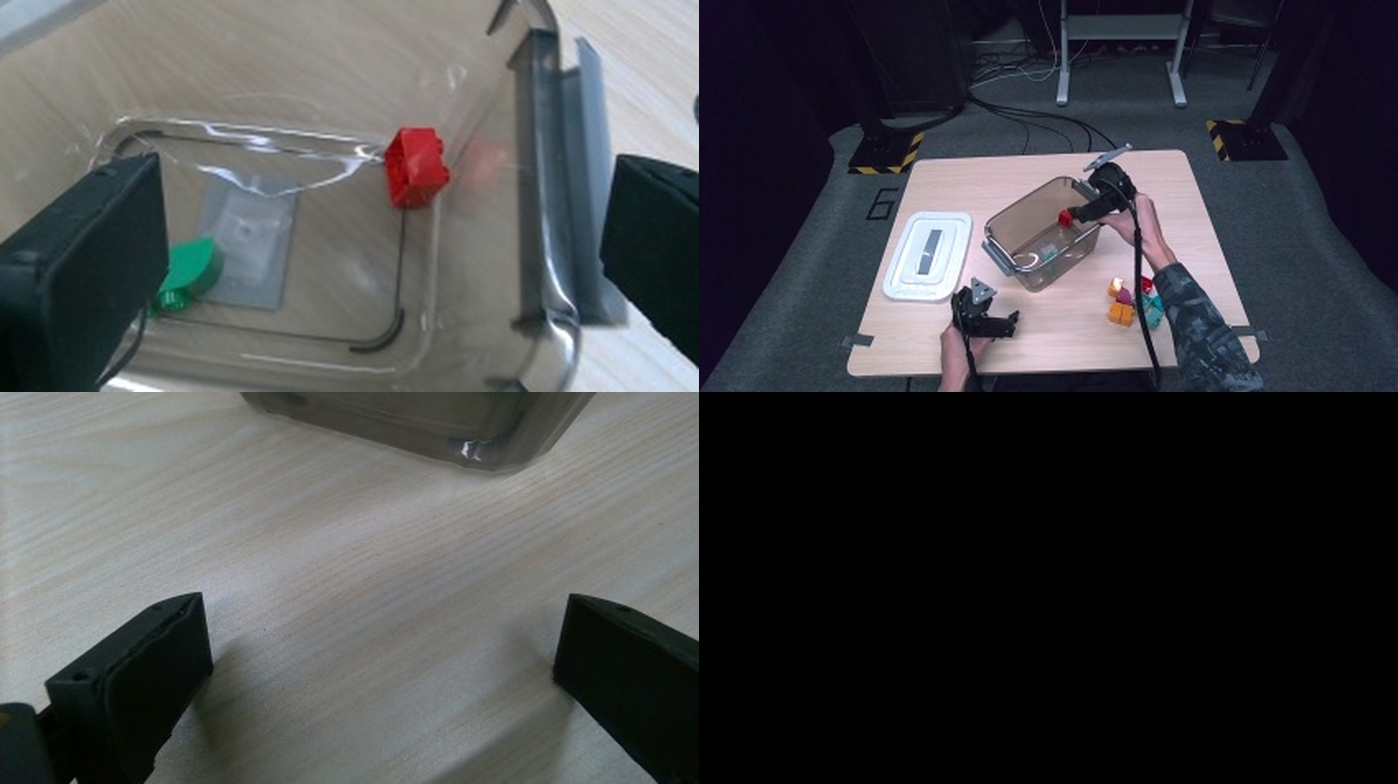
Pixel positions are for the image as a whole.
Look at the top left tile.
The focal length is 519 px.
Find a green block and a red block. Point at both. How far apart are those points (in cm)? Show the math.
Green block: pixel (189, 274), depth ≈ 23.3 cm
Red block: pixel (414, 169), depth ≈ 25.2 cm
Gap in the image plane ≈ 11.5 cm
Depth gap = 25.2 − 23.3 = 1.9 cm
Total distance = √(gap in the image plane² + depth gap²) = √(11.5² + 1.9²) = 11.7 cm
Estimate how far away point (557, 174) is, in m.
0.153
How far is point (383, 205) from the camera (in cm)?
28.3
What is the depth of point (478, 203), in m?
0.210
